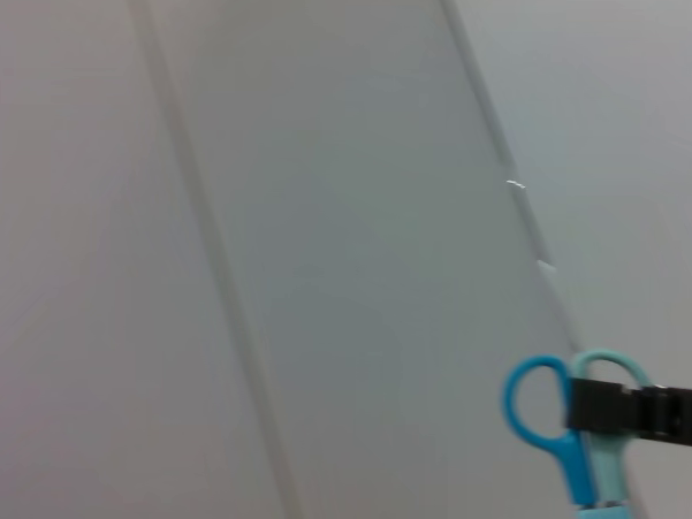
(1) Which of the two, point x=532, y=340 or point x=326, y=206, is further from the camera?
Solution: point x=532, y=340
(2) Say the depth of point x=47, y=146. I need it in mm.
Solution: 477
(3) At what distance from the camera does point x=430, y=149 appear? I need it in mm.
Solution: 741
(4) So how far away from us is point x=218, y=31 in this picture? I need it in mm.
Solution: 606
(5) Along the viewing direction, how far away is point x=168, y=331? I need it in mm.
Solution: 490
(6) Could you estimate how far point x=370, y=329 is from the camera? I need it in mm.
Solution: 608
